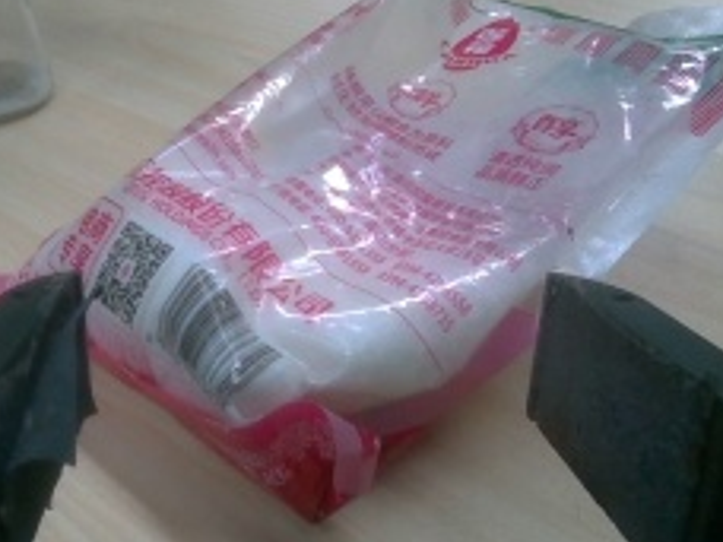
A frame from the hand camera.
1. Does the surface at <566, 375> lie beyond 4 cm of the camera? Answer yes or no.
Yes.
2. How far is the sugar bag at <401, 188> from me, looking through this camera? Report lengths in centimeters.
Roughly 18.0 cm.
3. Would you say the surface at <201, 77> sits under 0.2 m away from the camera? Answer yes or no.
No.
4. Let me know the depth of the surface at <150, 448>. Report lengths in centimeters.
Roughly 17.6 cm.
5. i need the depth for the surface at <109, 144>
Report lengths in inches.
Roughly 11.1 in.
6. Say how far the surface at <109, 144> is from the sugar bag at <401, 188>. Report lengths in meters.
Roughly 0.159 m.
